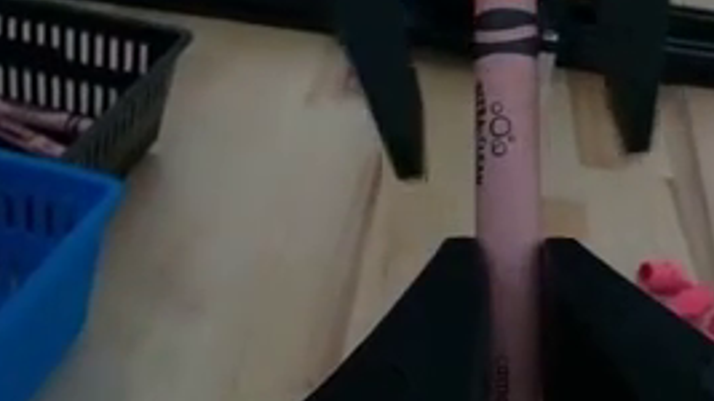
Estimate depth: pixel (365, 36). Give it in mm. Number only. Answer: 116
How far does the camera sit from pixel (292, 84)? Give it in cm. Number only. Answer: 46
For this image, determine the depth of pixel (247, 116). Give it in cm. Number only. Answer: 43
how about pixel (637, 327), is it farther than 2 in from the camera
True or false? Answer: true
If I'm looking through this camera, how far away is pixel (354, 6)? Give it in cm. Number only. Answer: 12
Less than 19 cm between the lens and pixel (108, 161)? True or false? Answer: false
